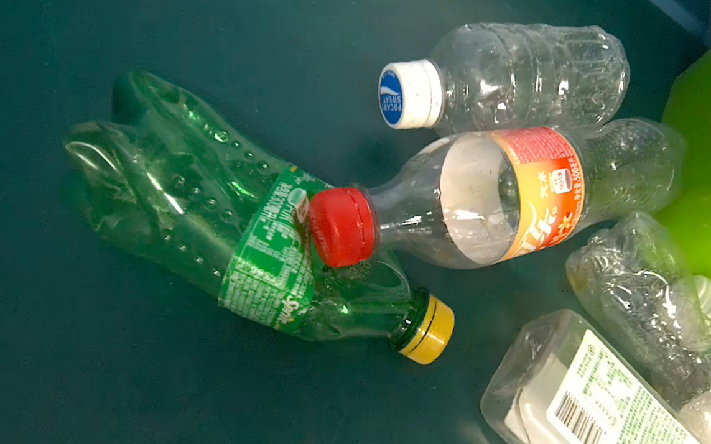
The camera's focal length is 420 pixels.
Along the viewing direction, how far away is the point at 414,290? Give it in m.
0.185 meters
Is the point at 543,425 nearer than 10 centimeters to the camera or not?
no
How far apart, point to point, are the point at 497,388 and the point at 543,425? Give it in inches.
1.3 inches
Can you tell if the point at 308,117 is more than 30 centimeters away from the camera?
no
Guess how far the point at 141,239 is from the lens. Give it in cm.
15.9 centimeters
